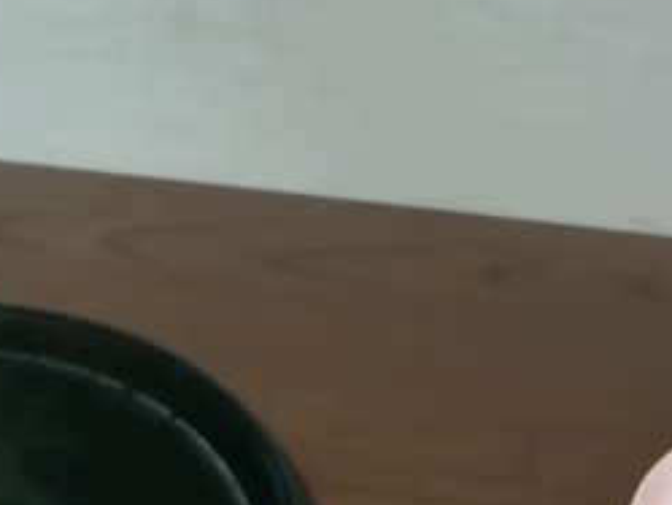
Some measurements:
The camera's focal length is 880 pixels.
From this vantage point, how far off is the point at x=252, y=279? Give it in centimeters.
approx. 51.2 cm

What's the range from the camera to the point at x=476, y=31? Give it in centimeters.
approx. 55.9 cm

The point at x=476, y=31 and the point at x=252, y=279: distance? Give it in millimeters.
approx. 211 mm

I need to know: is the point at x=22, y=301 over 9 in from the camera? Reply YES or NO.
YES

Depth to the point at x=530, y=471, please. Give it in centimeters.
approx. 36.9 cm

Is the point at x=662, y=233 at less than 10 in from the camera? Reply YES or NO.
NO

